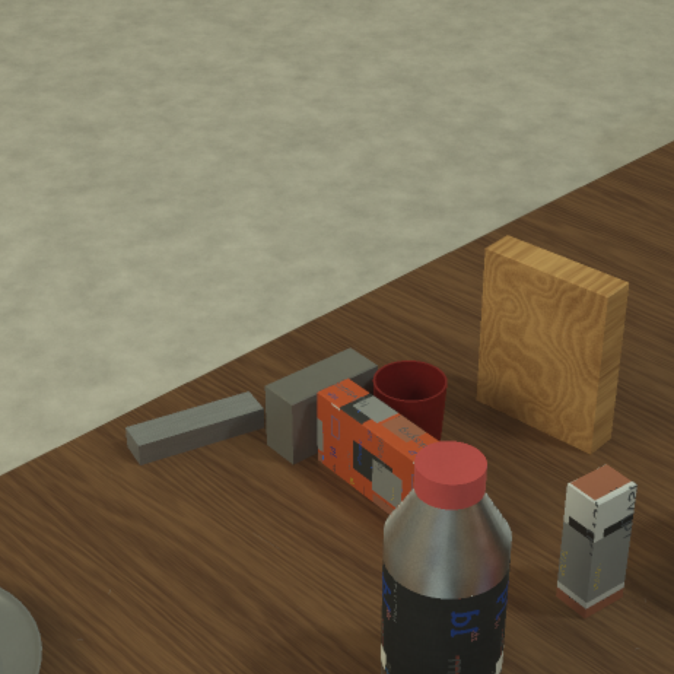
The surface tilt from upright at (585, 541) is 1°.
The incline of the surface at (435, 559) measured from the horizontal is 60°.
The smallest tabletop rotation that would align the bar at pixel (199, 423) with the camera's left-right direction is 28°.
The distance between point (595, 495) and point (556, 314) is 14 cm.
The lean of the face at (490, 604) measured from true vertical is 0°.
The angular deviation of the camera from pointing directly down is 58°.
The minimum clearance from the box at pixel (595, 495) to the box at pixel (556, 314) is 10 cm.
